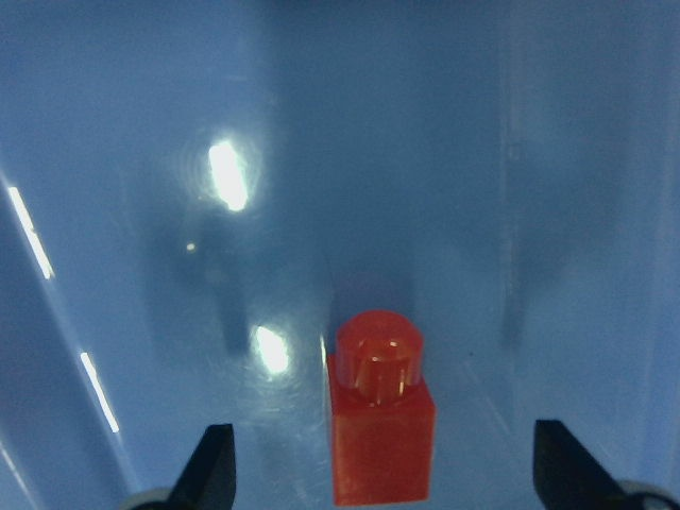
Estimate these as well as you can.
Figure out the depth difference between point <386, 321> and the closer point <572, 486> about 4.9 cm
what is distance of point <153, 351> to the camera about 17.2 cm
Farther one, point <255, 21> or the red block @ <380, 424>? the red block @ <380, 424>
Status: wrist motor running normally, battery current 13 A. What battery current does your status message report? The reported battery current is 13 A.
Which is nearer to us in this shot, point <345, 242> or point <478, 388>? point <345, 242>
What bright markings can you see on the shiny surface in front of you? White glare spots and streaks
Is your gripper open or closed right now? Open
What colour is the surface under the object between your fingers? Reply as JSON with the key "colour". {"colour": "blue"}
